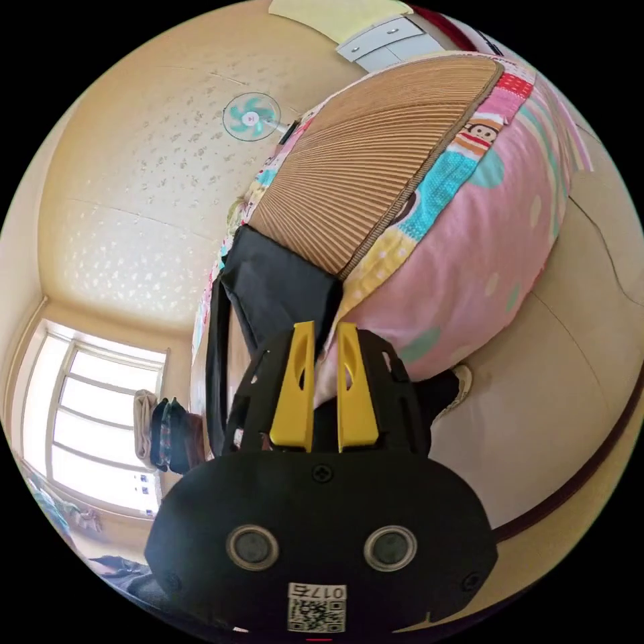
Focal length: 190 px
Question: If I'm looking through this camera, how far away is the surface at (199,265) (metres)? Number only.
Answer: 1.61

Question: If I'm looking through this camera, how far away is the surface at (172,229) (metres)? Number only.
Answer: 1.25

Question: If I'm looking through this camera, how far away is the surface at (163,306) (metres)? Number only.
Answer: 1.73

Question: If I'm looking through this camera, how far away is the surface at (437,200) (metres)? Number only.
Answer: 0.14

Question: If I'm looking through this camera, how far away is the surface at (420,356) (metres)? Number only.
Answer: 0.27

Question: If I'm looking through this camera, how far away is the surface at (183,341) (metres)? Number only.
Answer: 2.05

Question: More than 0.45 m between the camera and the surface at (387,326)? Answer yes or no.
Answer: No.

